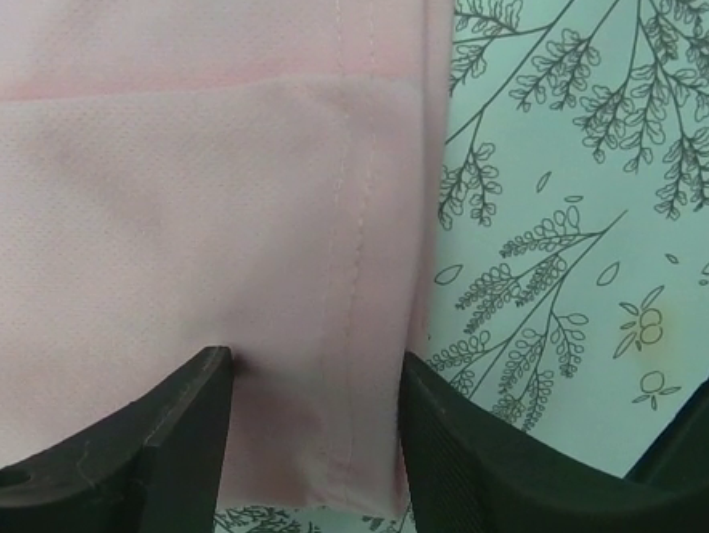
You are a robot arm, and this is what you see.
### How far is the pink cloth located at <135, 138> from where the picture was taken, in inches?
5.3 inches

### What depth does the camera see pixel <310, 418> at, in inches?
6.0 inches

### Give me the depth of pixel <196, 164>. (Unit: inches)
5.4 inches

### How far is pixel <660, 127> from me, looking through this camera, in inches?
5.5 inches

